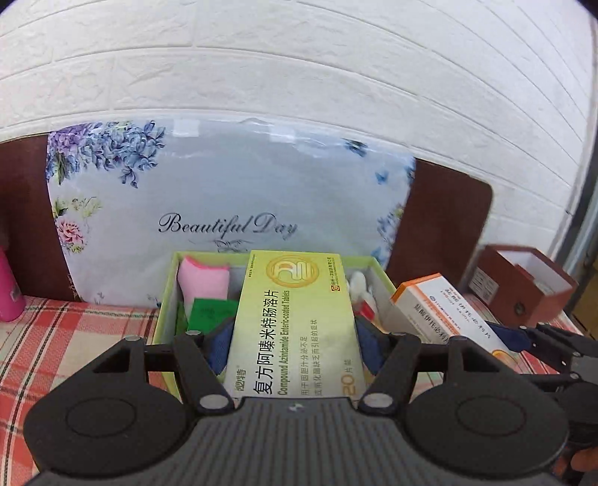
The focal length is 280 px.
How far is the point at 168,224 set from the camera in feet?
1.033

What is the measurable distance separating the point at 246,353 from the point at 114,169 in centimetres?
27.2

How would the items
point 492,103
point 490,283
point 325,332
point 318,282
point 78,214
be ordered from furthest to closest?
1. point 490,283
2. point 492,103
3. point 78,214
4. point 318,282
5. point 325,332

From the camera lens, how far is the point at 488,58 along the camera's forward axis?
0.956 feet

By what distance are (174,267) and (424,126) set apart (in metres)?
0.394

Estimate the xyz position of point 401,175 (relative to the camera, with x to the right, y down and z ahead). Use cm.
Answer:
(14.6, -10.6, 35.2)

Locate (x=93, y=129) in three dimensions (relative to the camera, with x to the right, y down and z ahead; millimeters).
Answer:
(-235, -144, 237)

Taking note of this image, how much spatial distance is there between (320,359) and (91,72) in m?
0.380

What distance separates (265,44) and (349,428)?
0.346 m

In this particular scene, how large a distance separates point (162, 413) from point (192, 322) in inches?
8.88

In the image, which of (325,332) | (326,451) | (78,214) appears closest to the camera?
(326,451)

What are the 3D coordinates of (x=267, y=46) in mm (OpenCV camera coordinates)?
(-32, -238, 254)

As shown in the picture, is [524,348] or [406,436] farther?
[524,348]

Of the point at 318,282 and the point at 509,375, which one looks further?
the point at 318,282

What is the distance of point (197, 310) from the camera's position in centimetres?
28.0

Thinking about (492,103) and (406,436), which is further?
(492,103)

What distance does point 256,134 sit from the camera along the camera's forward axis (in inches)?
11.38

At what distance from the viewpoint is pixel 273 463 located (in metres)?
0.041

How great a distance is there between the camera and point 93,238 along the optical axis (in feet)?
0.966

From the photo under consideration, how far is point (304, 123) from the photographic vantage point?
315 mm

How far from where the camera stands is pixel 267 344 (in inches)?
5.11

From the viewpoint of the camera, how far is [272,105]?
0.967ft
